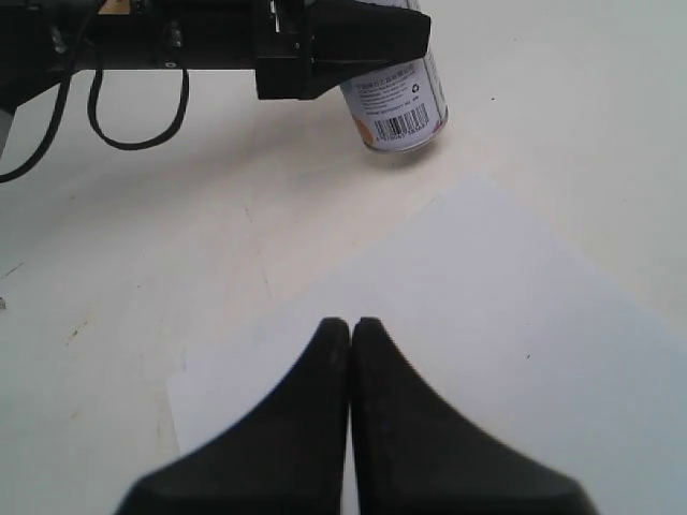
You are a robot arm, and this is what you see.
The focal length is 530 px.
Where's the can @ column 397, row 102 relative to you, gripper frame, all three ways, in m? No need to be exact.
0.04 to the right; 0.04 up; 0.24 forward
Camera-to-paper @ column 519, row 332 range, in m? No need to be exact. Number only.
0.25
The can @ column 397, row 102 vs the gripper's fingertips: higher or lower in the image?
higher
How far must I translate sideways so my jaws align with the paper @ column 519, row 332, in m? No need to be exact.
0.08 to the right
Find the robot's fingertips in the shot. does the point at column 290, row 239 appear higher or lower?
higher
